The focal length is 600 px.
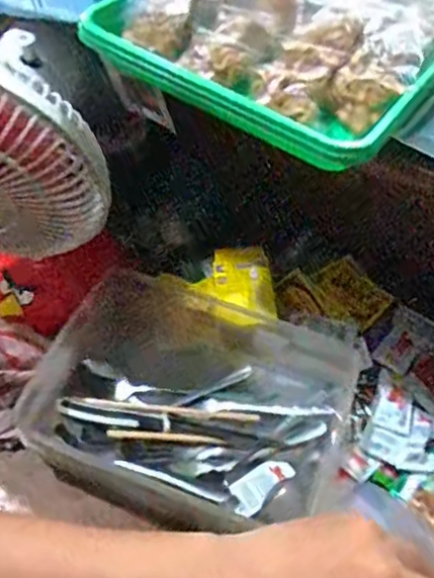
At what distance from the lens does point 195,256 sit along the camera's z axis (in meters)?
0.71

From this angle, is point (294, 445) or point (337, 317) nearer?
point (294, 445)

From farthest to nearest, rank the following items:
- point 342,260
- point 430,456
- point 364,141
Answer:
point 342,260
point 430,456
point 364,141

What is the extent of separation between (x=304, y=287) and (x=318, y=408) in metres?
0.17

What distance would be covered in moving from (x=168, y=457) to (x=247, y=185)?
29.9 centimetres

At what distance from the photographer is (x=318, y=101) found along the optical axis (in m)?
0.42

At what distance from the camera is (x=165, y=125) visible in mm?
585

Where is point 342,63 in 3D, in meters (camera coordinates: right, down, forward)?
(0.091, -0.163, 0.435)

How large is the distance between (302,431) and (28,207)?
1.054 feet

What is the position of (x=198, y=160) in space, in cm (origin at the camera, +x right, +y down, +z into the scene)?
(-1.9, -13.4, 63.2)

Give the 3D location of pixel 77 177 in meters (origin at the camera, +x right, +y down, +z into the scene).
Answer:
(-0.108, -0.087, 0.476)

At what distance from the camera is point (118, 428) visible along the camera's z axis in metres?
0.57

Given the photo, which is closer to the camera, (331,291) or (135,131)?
(135,131)

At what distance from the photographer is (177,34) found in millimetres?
450

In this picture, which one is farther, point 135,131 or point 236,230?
point 236,230

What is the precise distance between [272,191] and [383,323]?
0.635 ft

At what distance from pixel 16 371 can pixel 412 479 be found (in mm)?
388

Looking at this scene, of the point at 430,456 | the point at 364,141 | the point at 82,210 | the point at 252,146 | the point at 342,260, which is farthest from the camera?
the point at 342,260

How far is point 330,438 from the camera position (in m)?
0.57

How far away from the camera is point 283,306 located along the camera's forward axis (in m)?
0.71

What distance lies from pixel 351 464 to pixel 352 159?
30.7 centimetres

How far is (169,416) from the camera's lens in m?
0.59

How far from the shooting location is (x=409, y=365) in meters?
0.64
